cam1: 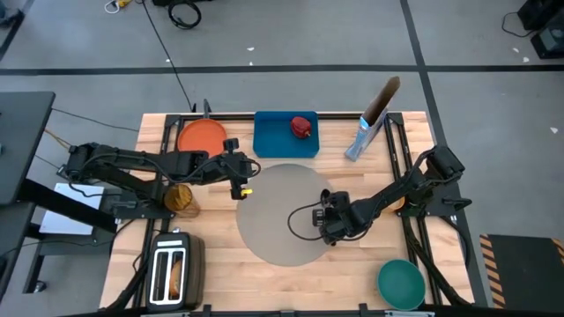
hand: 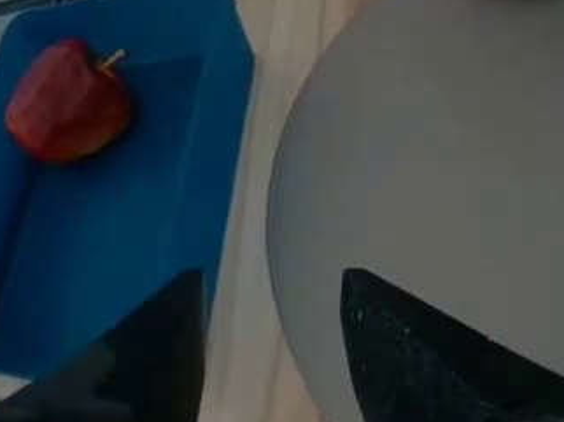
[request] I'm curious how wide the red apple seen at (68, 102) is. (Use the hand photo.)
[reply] 95 mm.
